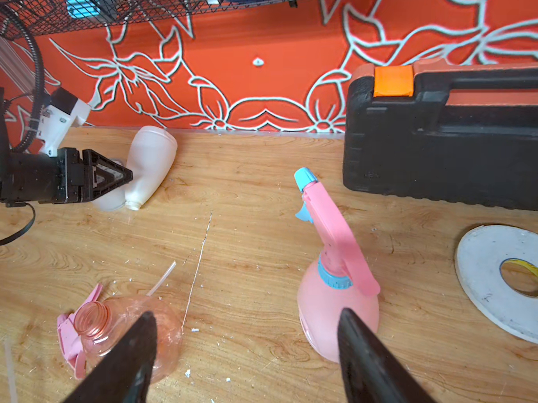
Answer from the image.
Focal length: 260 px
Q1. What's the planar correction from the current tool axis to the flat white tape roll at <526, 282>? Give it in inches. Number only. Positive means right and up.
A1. 12.2, -5.7

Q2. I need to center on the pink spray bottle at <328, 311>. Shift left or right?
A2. right

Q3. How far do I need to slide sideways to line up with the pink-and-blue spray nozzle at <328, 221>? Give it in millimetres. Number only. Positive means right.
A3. 54

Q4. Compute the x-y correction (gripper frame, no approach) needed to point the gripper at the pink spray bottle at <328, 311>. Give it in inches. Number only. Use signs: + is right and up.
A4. 2.7, -4.5

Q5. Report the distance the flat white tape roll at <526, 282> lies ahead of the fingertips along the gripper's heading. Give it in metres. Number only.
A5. 0.152

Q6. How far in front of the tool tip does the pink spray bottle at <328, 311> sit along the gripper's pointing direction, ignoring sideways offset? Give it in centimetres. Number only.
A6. 9.4

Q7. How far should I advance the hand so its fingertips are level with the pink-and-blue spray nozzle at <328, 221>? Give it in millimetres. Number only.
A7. 85

